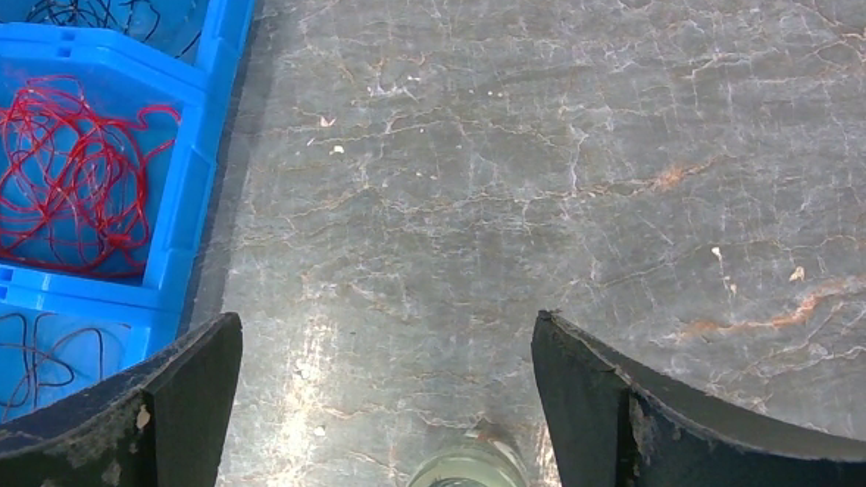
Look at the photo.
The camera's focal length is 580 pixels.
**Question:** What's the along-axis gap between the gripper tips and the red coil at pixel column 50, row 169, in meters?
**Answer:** 0.279 m

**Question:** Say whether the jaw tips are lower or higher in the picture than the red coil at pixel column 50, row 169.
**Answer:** lower

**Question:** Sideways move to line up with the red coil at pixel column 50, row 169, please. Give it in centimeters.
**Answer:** left 27.8 cm

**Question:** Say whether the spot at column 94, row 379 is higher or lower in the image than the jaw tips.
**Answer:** lower

